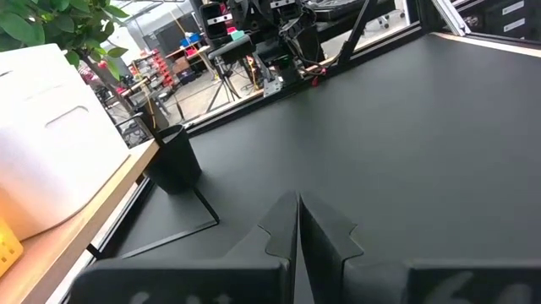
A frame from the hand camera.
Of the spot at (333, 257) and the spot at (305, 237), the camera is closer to the spot at (333, 257).
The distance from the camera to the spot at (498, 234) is 19.4 centimeters.
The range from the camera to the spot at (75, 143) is 24.4 centimeters.
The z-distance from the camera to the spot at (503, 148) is 24.7 centimeters.
